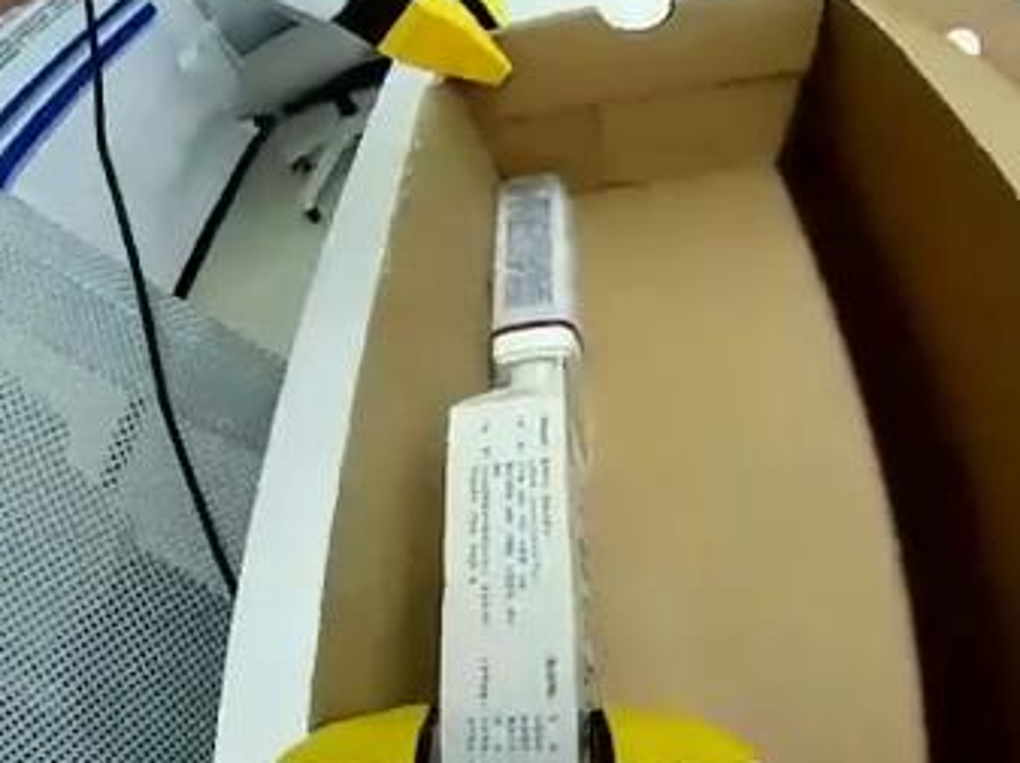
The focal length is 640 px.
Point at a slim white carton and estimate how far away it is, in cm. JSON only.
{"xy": [519, 625], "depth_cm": 11.7}
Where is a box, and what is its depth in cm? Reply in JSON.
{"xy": [997, 322], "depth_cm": 12.2}
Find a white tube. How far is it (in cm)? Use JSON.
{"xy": [534, 261], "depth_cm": 21.5}
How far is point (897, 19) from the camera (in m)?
0.164
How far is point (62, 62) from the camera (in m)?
1.159
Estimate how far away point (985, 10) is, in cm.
16.5
